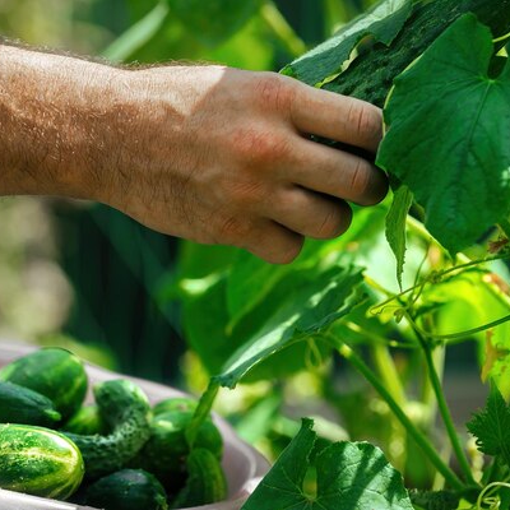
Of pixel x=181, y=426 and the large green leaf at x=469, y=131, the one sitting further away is pixel x=181, y=426.
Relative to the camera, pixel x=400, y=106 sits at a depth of 80.3 cm.
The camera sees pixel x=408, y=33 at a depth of 87.7 cm.
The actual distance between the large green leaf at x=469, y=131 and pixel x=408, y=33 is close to 10.8 cm.
